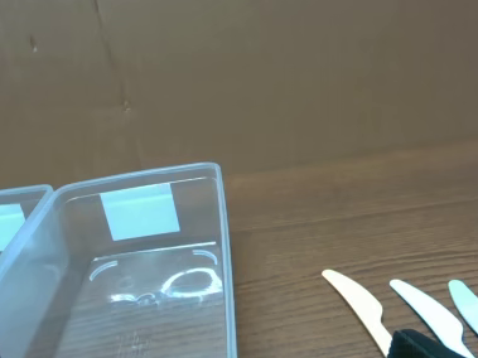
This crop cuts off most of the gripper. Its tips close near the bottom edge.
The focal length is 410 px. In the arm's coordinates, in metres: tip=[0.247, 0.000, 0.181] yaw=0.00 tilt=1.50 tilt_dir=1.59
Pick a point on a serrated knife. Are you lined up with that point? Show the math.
Serrated knife: at (442, 320)
Going straight down, the gripper lands: below the image
Gap right in the image ≈ 0.167 m
Gap up in the image ≈ 0.172 m
Image right, in the arm's axes = (cos(yaw), sin(yaw)) = (cos(0.00), sin(0.00)) = (1.000, 0.000)
Image up, in the arm's axes = (-sin(yaw), cos(yaw)) = (0.000, 1.000)
Move = gap right × image right + gap up × image up = 0.167 × (1.000, 0.000) + 0.172 × (0.000, 1.000) = (0.167, 0.172) m
Target = tip + move = (0.247, 0.000) + (0.167, 0.172) = (0.414, 0.172) m
Length of the move = √(0.167² + 0.172²) = 0.240 m
Lined up (within 0.02 m)? 0.240 ≥ 0.02, so no
